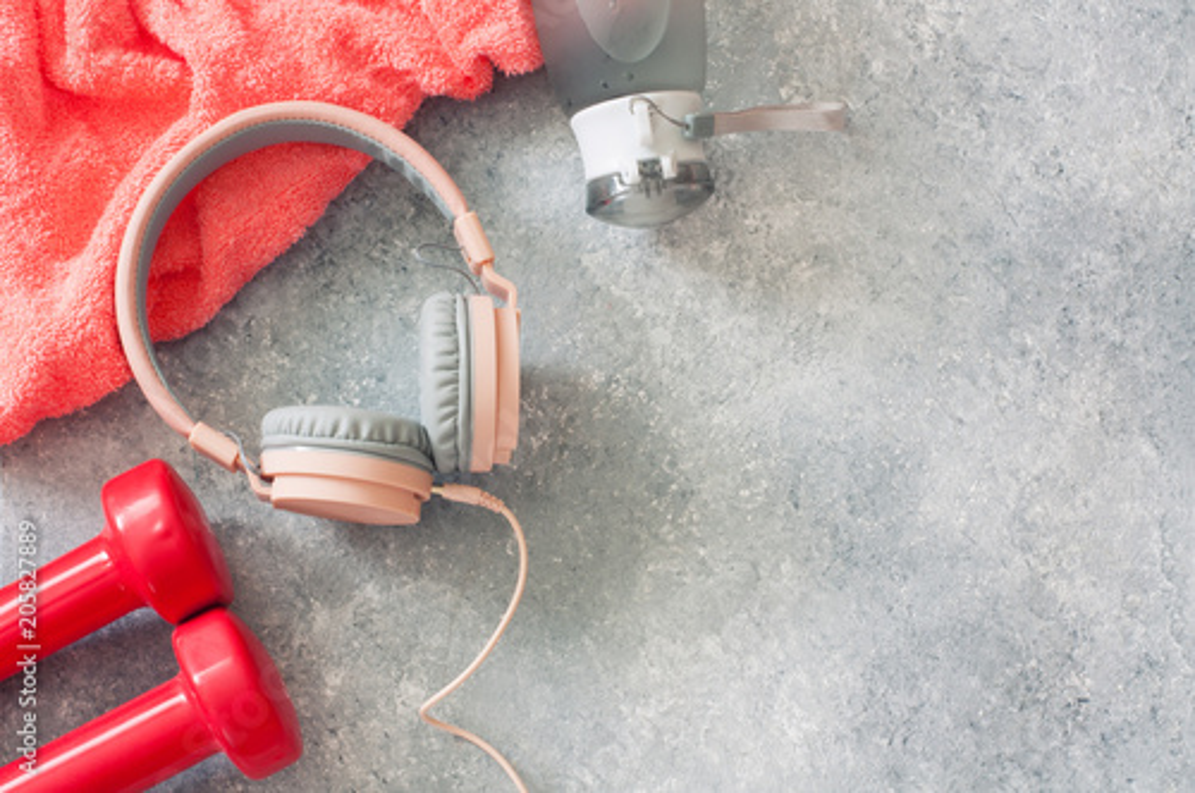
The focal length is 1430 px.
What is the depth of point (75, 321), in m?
0.613
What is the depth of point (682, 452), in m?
0.645
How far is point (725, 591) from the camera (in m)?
0.638
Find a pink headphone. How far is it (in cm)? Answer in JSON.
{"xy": [333, 433], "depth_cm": 56.6}
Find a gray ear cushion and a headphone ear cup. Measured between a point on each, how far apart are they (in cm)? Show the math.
Gray ear cushion: at (347, 433), depth: about 56.6 cm
Headphone ear cup: at (445, 380), depth: about 56.9 cm
Offset in the image plane: about 4.4 cm
Depth offset = 56.9 - 56.6 = 0.3 cm
Distance = sqrt(offset in the image plane^2 + depth offset^2) = sqrt(4.4^2 + 0.3^2) = 4.4 cm
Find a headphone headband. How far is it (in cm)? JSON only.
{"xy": [235, 146], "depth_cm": 61.2}
